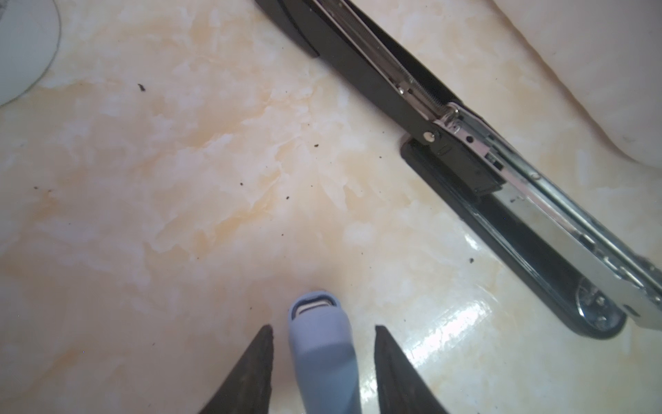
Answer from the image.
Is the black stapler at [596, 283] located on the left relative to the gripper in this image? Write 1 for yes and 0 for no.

0

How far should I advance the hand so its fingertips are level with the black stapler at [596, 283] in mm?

22

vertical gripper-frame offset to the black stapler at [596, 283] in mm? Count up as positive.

6

